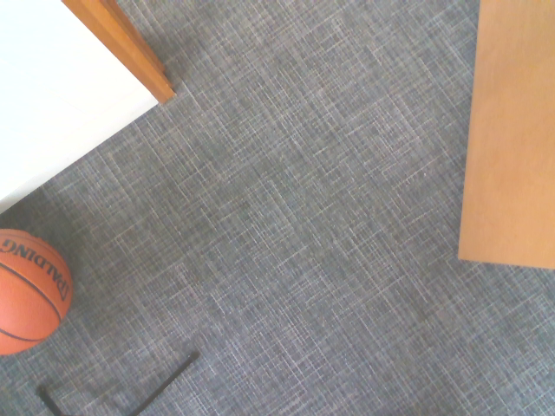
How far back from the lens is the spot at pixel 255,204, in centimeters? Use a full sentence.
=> In camera coordinates, the spot at pixel 255,204 has a depth of 108.5 cm.
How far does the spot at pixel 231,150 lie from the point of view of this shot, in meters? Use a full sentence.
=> The spot at pixel 231,150 is at a depth of 1.089 m.
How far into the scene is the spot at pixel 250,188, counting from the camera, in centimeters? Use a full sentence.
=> The distance between the lens and the spot at pixel 250,188 is 108.6 cm.
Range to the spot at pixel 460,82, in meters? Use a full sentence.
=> From the lens, the spot at pixel 460,82 is about 1.091 m away.
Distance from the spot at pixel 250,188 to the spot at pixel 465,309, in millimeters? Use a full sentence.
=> The direct distance between the spot at pixel 465,309 and the spot at pixel 250,188 works out to 503 mm.
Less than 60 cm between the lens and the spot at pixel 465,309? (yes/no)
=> No
